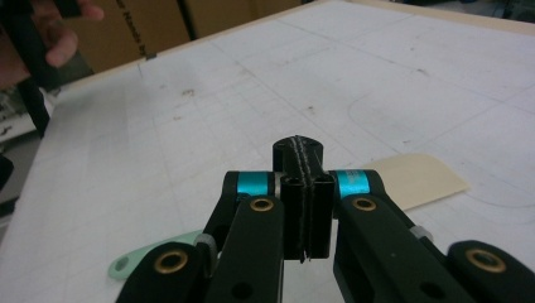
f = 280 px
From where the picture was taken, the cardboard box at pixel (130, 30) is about 155 centimetres away.
